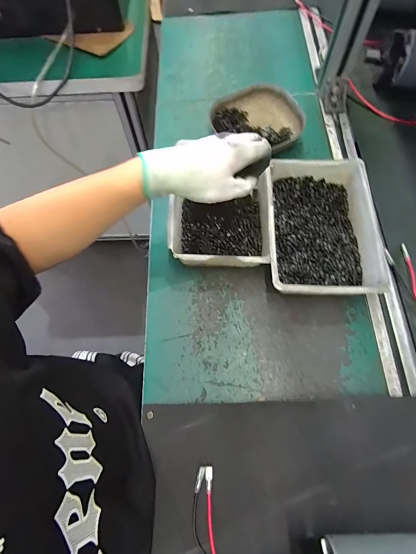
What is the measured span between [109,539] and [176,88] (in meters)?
0.670

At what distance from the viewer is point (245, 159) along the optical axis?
1.198 ft

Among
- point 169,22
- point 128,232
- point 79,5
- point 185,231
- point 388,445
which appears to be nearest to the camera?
point 388,445

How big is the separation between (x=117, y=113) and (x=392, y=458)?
2.574ft

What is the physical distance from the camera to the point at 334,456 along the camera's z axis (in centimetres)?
34.2

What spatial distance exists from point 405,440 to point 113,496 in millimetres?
318

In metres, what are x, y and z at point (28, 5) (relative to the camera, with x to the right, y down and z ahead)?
(-0.342, -0.518, 0.586)

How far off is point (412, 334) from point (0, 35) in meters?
0.919

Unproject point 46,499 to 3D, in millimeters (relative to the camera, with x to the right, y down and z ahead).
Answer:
(-110, 151, 209)

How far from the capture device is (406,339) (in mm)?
396

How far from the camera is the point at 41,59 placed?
592 mm

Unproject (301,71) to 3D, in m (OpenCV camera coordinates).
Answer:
(0.198, -0.434, 0.649)

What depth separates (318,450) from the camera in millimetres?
347

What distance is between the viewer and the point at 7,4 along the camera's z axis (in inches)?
22.95

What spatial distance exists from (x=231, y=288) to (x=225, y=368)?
0.109 meters

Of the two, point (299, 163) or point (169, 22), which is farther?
point (169, 22)

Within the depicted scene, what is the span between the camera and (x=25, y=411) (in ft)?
0.741

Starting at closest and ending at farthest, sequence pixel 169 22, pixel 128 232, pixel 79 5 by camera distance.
1. pixel 79 5
2. pixel 169 22
3. pixel 128 232

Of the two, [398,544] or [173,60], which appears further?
[173,60]

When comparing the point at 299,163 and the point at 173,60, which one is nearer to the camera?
the point at 299,163

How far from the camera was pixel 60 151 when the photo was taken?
2.511 ft

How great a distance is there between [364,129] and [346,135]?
0.034 metres

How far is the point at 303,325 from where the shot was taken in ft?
1.340
